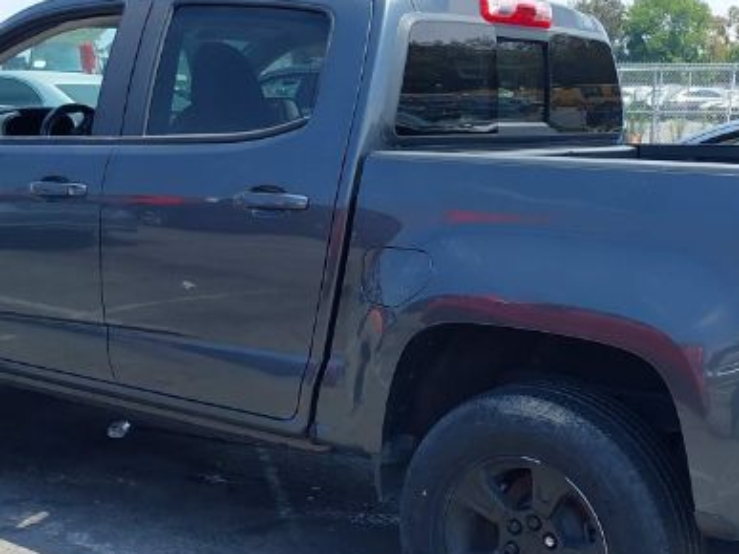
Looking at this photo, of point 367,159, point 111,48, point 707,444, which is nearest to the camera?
point 707,444

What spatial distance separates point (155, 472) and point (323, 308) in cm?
202

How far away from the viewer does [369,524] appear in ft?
16.8

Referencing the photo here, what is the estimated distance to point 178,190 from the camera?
14.3 feet

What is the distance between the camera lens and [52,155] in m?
4.82

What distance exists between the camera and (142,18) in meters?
4.72

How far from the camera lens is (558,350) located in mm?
3774

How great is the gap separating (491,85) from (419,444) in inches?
56.0

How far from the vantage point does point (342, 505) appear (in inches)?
210

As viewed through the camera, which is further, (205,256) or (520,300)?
(205,256)

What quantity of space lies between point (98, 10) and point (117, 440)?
2.22 m

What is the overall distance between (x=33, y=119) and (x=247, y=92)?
1.38 meters

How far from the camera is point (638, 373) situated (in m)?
3.62

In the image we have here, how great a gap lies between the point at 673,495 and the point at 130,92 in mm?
2441

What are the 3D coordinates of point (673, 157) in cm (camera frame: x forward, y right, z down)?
(511, 122, -48)

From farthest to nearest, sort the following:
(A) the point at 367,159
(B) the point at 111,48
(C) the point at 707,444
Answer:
(B) the point at 111,48, (A) the point at 367,159, (C) the point at 707,444

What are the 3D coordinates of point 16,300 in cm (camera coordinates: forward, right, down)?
(498, -134, 9)

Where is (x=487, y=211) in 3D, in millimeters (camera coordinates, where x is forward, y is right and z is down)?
(3649, 337, -187)

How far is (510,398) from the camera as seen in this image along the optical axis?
11.9 feet

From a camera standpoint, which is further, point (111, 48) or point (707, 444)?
point (111, 48)

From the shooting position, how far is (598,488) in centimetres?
341

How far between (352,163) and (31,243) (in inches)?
59.2

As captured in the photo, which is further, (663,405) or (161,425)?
(161,425)
